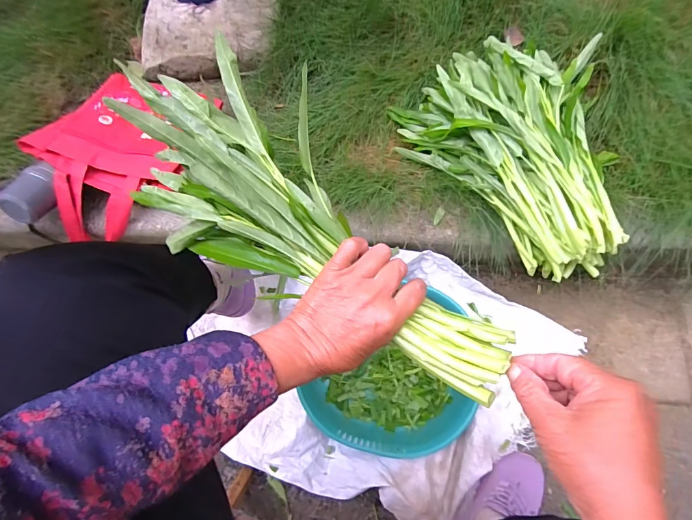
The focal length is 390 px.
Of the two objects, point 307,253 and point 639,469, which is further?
point 307,253

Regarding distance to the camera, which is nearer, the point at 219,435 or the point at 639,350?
the point at 219,435

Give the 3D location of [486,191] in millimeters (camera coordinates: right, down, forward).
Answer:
(243, -119, 672)

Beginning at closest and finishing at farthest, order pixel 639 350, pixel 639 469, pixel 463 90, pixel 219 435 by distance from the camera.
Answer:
pixel 639 469 < pixel 219 435 < pixel 463 90 < pixel 639 350

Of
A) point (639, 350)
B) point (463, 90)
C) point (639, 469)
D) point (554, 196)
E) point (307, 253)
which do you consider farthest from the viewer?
point (639, 350)

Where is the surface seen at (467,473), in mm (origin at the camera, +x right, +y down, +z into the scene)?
(204, 360, 654)

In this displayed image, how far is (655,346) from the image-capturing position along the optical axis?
2.465 feet

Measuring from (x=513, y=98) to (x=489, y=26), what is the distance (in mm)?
326

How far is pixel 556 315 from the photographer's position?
769mm

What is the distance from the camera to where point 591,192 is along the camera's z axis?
0.588m

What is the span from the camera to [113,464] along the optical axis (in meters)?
0.229

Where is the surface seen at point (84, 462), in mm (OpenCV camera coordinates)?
(-147, 114, 219)

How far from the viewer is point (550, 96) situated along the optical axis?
64.1 cm

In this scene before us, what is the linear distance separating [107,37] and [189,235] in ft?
2.549

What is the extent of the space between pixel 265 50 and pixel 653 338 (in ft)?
3.262

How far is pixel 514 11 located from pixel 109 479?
3.462 feet

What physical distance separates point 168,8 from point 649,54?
3.374ft

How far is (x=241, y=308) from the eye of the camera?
70.4 cm

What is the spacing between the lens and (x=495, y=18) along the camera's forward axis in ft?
2.770

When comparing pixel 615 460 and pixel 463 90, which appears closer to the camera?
pixel 615 460

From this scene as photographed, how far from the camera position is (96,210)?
737 mm

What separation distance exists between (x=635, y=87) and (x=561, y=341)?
20.49 inches

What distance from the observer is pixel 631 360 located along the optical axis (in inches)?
28.83
